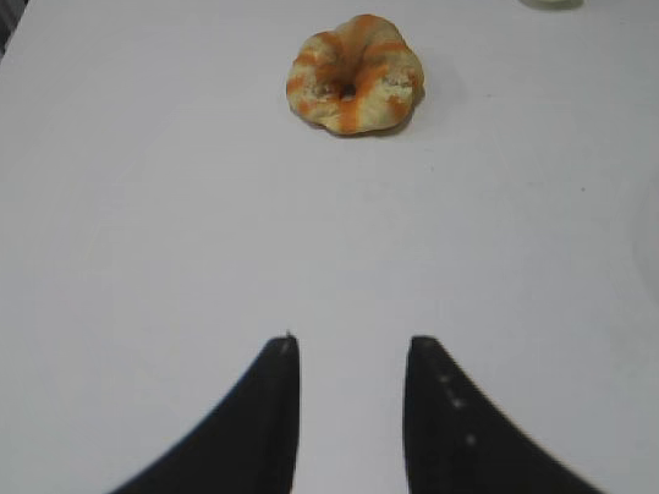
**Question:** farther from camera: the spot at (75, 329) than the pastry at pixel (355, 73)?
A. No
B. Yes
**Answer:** A

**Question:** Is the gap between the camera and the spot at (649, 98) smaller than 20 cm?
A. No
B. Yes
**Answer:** A

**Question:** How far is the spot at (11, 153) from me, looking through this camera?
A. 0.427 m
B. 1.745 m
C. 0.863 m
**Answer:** A

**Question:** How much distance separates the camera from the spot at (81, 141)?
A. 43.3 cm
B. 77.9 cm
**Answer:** A

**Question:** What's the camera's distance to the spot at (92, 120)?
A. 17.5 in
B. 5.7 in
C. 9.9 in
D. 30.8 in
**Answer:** A

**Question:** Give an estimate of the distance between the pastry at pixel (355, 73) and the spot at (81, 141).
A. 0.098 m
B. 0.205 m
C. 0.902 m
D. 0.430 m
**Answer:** B

